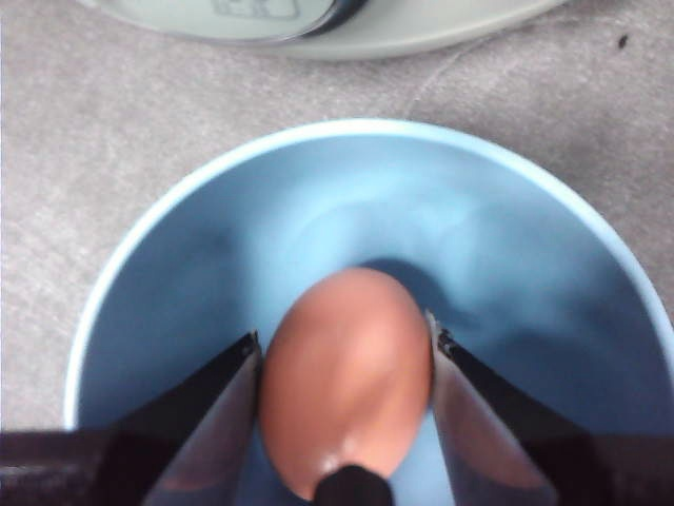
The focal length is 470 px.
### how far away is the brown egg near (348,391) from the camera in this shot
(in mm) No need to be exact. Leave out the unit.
103

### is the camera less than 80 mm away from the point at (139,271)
no

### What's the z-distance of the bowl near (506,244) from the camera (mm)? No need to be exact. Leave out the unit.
116

